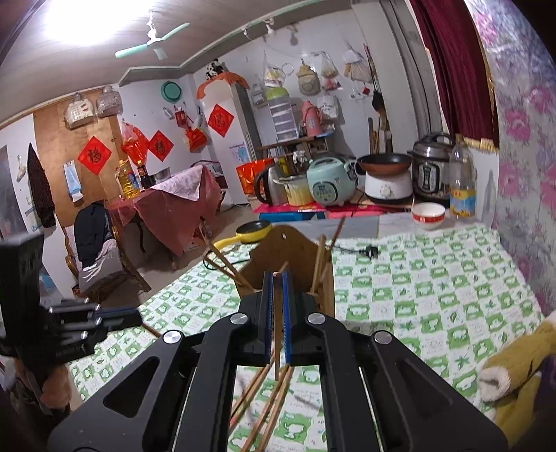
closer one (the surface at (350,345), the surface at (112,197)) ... the surface at (350,345)
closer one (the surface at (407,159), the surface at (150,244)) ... the surface at (407,159)
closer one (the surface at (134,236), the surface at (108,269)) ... the surface at (108,269)
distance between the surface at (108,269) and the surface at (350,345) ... 1.684 metres
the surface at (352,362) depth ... 0.053 metres
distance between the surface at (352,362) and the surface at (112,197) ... 2.617 metres
